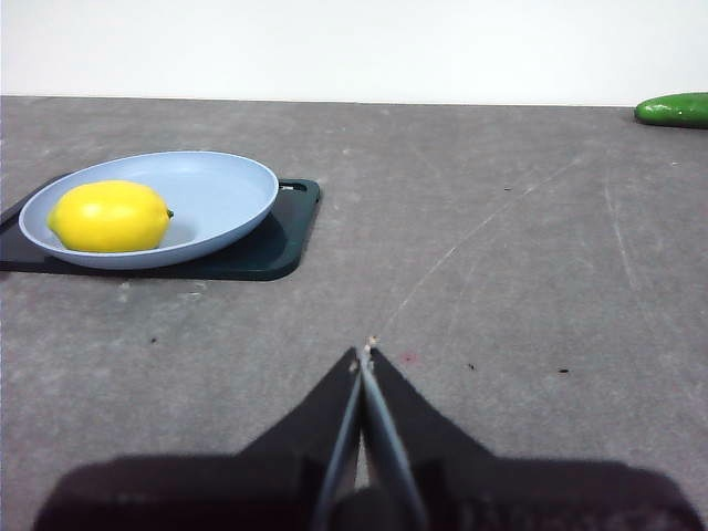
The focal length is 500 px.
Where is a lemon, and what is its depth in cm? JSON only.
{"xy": [104, 216], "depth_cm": 33.6}
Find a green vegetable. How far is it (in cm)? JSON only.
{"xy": [675, 110], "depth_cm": 61.8}
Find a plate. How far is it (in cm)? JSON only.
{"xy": [219, 194], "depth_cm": 45.7}
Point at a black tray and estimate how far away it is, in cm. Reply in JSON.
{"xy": [267, 254], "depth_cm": 38.0}
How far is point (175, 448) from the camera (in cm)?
25.4
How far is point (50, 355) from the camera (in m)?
0.301
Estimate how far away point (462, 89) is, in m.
0.717
